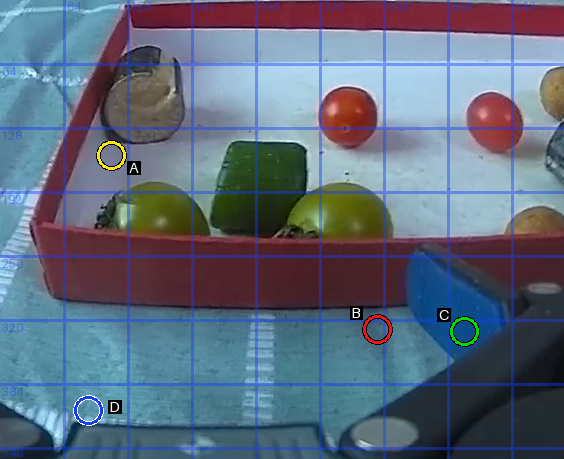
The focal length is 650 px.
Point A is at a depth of 271 millimetres.
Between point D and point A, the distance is 130 millimetres.
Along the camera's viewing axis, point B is 206 millimetres out.
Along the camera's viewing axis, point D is 175 millimetres out.
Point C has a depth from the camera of 116 millimetres.
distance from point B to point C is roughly 91 millimetres
